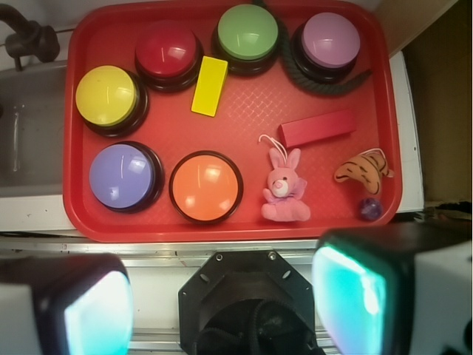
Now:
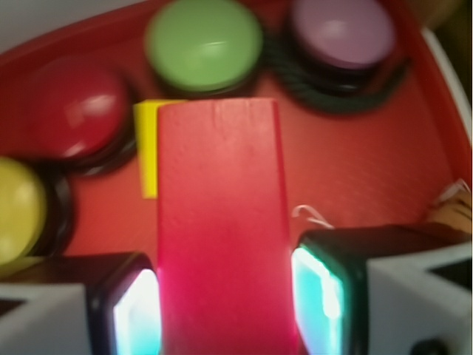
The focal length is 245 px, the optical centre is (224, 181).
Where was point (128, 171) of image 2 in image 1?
[184, 94]
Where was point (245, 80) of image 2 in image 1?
[264, 59]
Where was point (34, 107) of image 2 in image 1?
[140, 43]
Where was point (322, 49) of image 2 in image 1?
[313, 51]
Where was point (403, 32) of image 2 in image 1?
[375, 54]
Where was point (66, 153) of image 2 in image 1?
[152, 74]
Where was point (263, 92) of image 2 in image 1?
[273, 68]
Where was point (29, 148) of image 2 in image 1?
[125, 68]
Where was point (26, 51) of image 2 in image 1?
[135, 8]
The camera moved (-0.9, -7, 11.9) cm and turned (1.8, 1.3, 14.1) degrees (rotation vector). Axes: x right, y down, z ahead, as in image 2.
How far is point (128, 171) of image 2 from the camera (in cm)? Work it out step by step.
Match in image 1: (184, 94)
Lens distortion: small
Without the rotation = (184, 94) rotated by (-1.8, -1.3, -14.1) degrees = (160, 115)
Disparity in y = 115 - 171 = -56 px
Pixels from centre = 115 - 181 = -66 px
Depth = (focal length · move down - pixels from centre · move ahead) / disparity = (245 · (-7) - (-66) · 11.9) / (-56) = (-1715 - (-785.4)) / (-56) = -929.6 / (-56) = 16.6 cm
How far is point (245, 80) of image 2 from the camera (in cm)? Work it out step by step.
Match in image 1: (264, 59)
Lens distortion: small
Without the rotation = (264, 59) rotated by (-1.8, -1.3, -14.1) degrees = (228, 63)
Disparity in x = 228 - 245 = -17 px
Pixels from centre = 228 - 224 = 4 px
Depth = (focal length · move right - pixels from centre · move ahead) / disparity = (245 · (-0.9) - 4 · 11.9) / (-17) = (-220.5 - 47.6) / (-17) = -268.1 / (-17) = 15.8 cm
